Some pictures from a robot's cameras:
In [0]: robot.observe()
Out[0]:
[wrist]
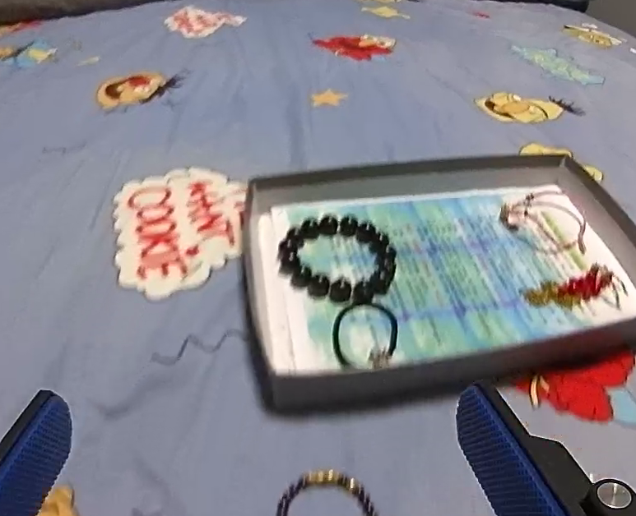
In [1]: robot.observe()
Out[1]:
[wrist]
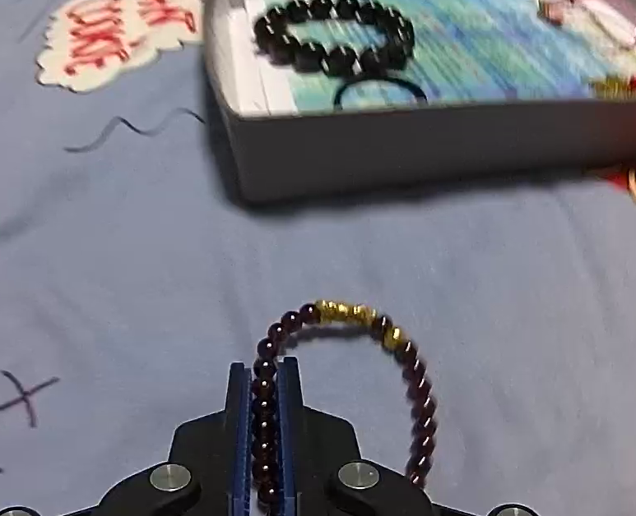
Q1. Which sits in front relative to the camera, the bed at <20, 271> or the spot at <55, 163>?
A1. the bed at <20, 271>

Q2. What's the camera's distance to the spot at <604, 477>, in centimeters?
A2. 10.5 centimetres

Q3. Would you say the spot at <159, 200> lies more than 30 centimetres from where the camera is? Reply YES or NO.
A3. NO

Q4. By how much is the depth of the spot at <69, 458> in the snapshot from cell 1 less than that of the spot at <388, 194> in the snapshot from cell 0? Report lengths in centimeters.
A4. 31.4 centimetres

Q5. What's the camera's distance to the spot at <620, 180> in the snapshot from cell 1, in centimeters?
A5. 18.0 centimetres

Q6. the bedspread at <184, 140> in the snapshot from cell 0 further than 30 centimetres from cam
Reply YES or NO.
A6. YES

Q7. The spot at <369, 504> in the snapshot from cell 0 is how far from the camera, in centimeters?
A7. 23.3 centimetres

